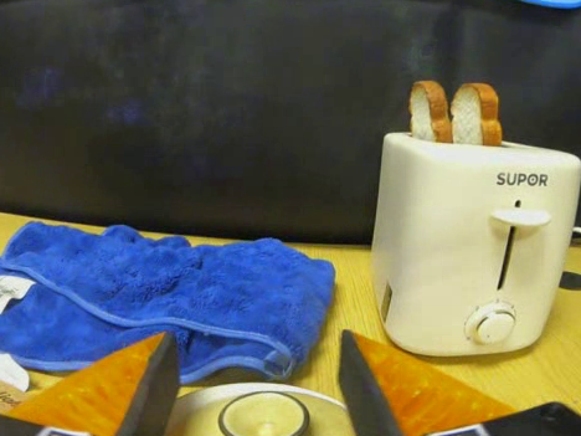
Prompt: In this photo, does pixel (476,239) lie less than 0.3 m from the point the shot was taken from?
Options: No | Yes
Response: Yes

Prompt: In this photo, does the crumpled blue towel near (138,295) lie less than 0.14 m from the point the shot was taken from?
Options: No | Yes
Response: No

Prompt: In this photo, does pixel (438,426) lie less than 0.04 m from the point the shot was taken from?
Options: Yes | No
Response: No

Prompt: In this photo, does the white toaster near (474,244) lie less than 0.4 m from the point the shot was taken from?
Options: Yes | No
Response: Yes

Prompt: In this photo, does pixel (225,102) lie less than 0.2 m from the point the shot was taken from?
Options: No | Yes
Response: No

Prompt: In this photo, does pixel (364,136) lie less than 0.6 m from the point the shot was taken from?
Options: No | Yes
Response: Yes

